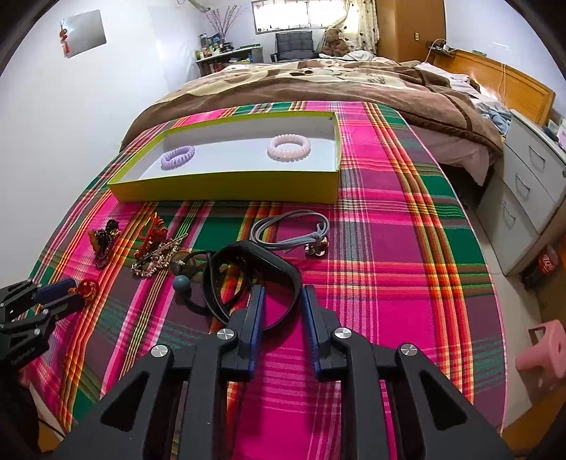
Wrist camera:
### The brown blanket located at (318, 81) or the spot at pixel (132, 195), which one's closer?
The spot at pixel (132, 195).

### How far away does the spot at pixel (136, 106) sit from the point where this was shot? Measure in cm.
127.1 cm.

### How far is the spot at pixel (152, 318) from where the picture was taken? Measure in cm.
13.1 cm.

